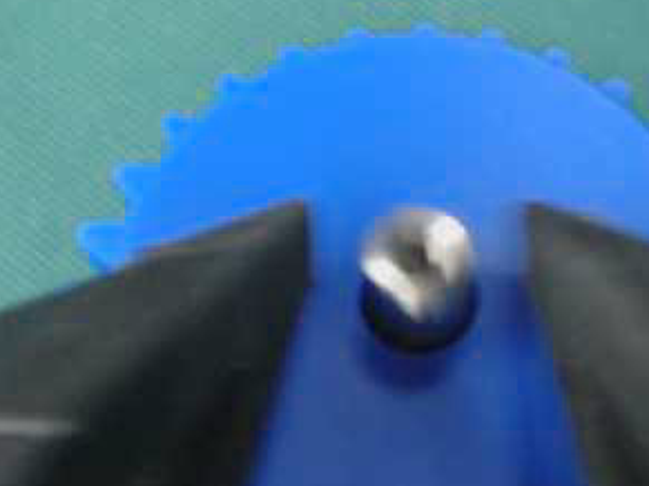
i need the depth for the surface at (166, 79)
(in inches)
8 inches
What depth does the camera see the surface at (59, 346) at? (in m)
0.10 metres
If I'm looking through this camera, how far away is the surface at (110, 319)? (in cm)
11 centimetres
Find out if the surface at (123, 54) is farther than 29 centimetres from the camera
no
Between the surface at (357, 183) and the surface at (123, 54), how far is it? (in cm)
6 centimetres
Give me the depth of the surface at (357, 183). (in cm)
17 centimetres
